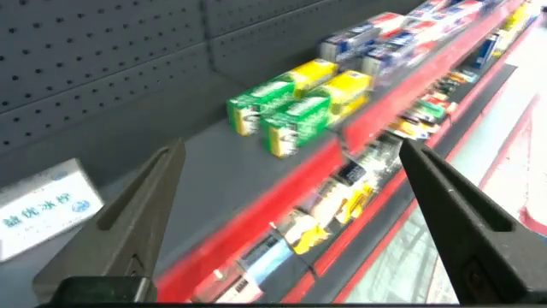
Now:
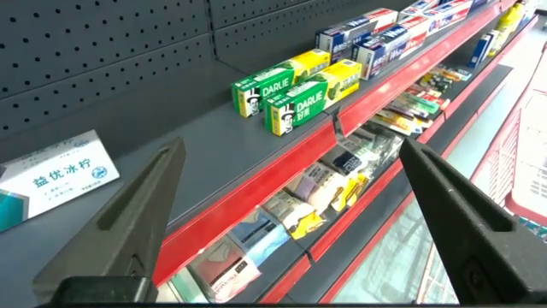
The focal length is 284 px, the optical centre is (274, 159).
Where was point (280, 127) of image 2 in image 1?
[281, 149]
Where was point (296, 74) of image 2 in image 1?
[296, 87]
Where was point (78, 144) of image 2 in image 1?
[55, 176]
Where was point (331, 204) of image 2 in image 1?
[335, 217]
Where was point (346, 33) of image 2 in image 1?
[349, 41]
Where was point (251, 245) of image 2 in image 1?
[252, 262]
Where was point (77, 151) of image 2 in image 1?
[54, 184]
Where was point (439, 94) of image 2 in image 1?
[444, 97]
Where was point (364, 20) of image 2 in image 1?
[369, 26]
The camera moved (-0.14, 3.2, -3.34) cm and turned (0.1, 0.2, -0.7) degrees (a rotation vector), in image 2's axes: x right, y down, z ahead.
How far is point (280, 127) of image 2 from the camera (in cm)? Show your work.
Match in image 1: (281, 149)
Lens distortion: small
Without the rotation = (281, 149) rotated by (-0.1, -0.2, 0.7) degrees = (280, 150)
Disparity in y = 150 - 127 = 23 px
Pixels from centre = 150 - 159 = -9 px
Depth = (focal length × move down - pixels from centre × move ahead) / disparity = (284 × 3.2 - (-9) × (-3.34)) / 23 = (908.8 - 30.06) / 23 = 878.74 / 23 = 38.2 cm
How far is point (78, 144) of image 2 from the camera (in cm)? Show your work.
Match in image 1: (55, 176)
Lens distortion: small
Without the rotation = (55, 176) rotated by (-0.1, -0.2, 0.7) degrees = (53, 174)
Disparity in y = 174 - 144 = 30 px
Pixels from centre = 174 - 159 = 15 px
Depth = (focal length × move down - pixels from centre × move ahead) / disparity = (284 × 3.2 - 15 × (-3.34)) / 30 = (908.8 - (-50.1)) / 30 = 958.9 / 30 = 32.0 cm
